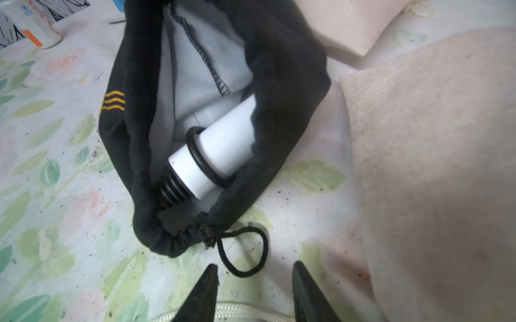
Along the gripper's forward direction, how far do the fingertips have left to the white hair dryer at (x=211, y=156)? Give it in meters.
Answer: 0.037 meters
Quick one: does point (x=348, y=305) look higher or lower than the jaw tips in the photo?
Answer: lower
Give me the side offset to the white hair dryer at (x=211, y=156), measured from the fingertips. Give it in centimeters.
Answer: 2.6 centimeters to the left
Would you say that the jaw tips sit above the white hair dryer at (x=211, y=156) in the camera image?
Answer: no
